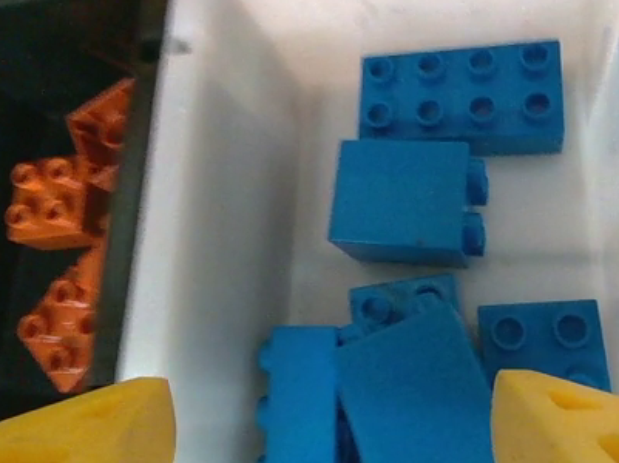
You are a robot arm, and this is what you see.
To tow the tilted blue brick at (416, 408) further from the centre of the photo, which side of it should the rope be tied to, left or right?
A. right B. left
A

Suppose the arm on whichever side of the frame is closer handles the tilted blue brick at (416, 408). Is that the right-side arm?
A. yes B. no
A

